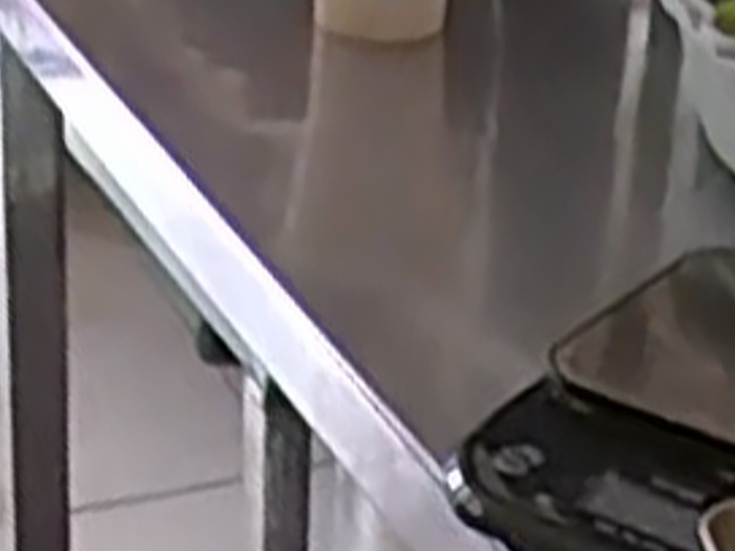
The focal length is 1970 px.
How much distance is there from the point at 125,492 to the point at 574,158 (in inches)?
25.10

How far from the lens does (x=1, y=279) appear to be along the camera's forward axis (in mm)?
1206

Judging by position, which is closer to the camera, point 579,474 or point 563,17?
point 579,474

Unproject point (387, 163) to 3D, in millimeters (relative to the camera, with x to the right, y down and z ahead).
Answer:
(11, -63, 1098)

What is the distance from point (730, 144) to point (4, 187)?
21.19 inches

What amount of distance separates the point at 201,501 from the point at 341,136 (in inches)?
39.52

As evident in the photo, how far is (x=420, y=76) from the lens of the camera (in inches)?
41.13

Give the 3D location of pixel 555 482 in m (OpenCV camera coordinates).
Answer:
(0.058, 0.064, 0.607)

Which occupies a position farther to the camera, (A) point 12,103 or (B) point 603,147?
(B) point 603,147

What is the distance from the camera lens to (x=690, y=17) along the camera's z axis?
32.29 inches

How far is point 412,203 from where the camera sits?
45.03 inches

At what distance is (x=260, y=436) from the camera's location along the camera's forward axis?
4.472 feet

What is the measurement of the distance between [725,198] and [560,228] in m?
0.809

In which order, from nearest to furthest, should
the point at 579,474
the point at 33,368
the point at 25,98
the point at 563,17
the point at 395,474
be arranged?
the point at 579,474, the point at 25,98, the point at 33,368, the point at 563,17, the point at 395,474

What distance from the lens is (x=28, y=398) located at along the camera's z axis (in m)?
1.247

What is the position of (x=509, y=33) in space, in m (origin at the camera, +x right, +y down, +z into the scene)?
(0.102, -0.174, 1.408)

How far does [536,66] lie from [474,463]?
2.833ft

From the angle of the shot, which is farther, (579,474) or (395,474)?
(395,474)

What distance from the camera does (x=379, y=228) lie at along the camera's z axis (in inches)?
44.89

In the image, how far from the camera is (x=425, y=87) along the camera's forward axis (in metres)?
1.062

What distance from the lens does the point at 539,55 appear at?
1.445 meters

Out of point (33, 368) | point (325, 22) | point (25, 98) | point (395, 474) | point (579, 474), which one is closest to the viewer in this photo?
point (579, 474)

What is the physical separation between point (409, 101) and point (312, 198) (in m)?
0.076
